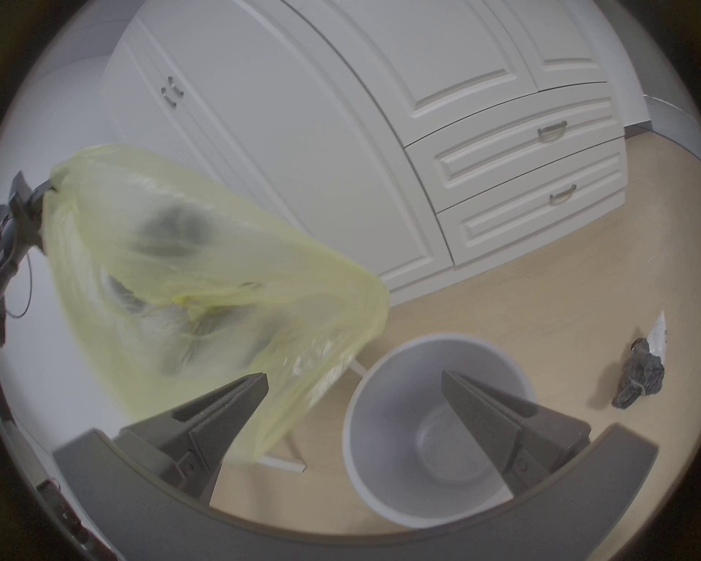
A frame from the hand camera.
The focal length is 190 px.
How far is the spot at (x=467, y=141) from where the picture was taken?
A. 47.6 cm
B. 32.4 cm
B. 32.4 cm
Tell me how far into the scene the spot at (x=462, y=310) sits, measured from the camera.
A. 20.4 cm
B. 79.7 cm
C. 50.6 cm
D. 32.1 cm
C. 50.6 cm
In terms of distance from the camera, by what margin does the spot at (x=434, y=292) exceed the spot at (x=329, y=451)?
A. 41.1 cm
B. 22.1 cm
B. 22.1 cm
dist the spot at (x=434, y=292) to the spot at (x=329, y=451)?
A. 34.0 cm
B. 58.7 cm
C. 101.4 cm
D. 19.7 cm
B. 58.7 cm
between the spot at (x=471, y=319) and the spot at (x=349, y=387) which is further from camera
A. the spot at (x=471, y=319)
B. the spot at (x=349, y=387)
B. the spot at (x=349, y=387)
